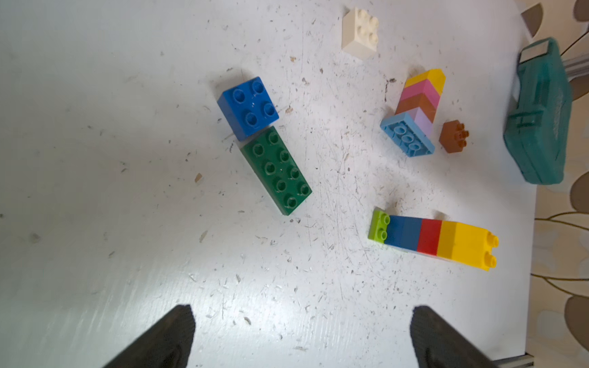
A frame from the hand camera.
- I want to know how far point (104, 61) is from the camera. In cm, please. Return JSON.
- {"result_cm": 14.0}
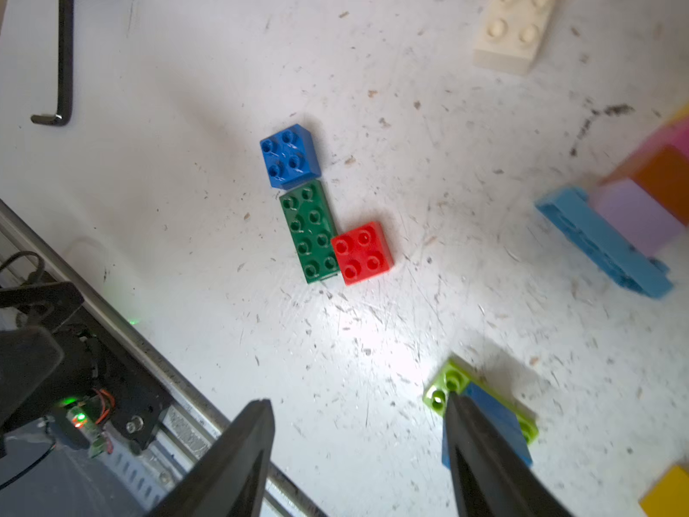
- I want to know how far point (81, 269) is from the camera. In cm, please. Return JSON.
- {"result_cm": 29.1}
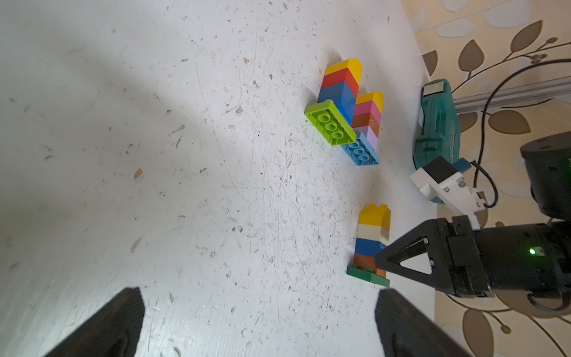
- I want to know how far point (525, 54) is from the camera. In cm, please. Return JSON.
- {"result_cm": 67.1}
